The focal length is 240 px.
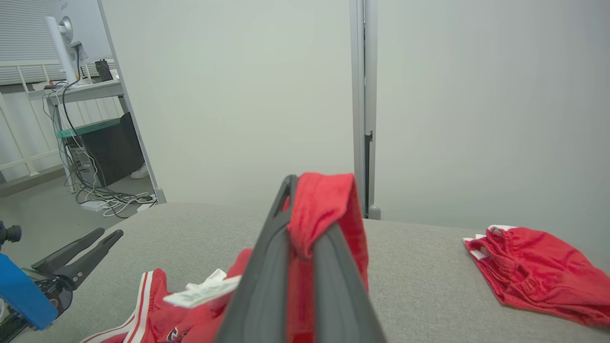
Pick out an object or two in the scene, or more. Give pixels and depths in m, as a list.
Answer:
- red cloth (324, 204): 0.079 m

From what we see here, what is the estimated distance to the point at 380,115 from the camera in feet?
2.190

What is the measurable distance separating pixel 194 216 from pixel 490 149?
31.38 inches

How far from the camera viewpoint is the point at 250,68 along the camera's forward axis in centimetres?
75.1

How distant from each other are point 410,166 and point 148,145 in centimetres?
109.5

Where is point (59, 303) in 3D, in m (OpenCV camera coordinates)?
(-0.293, 0.163, 0.262)

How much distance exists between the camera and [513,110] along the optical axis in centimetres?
55.2

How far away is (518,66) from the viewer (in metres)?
0.519

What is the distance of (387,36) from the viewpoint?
23.29 inches

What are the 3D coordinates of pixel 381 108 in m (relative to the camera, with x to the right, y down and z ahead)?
(0.226, -0.170, 0.660)

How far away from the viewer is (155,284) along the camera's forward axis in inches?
12.32

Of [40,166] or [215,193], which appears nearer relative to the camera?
[215,193]

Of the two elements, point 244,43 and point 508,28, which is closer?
point 508,28

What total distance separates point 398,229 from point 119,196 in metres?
1.921

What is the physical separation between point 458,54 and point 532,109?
0.225 meters

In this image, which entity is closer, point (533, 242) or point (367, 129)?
point (533, 242)

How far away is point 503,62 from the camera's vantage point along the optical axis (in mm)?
527

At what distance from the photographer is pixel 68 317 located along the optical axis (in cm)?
33.6
